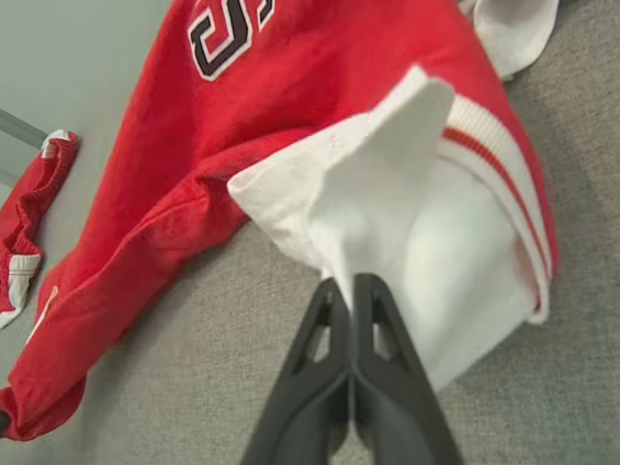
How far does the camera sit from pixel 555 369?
0.446ft

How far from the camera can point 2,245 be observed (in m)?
0.49

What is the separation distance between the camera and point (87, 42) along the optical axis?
0.87 meters

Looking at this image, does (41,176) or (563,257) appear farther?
(41,176)

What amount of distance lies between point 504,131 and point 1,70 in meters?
1.02

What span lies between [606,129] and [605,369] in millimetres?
66

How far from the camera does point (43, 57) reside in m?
0.90

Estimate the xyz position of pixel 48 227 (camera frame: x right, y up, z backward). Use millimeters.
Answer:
(-236, 4, -498)

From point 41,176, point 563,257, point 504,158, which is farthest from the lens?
point 41,176

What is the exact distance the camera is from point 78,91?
964mm

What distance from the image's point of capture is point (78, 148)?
546 millimetres

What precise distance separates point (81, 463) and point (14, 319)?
20.5cm

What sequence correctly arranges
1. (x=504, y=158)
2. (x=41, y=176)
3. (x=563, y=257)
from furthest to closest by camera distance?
1. (x=41, y=176)
2. (x=563, y=257)
3. (x=504, y=158)

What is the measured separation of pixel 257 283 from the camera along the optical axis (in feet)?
0.80

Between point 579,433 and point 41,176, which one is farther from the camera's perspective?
point 41,176

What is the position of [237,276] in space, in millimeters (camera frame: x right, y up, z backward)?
(-34, -21, -258)

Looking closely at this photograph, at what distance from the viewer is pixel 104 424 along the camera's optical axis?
0.30m

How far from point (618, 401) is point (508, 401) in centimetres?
2.8

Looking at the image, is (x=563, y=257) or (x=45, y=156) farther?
(x=45, y=156)

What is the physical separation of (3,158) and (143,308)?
0.87 meters

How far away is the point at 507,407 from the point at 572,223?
5.3 cm

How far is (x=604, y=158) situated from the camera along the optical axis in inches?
5.70

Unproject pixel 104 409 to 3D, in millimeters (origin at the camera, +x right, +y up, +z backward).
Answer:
(-117, -101, -309)
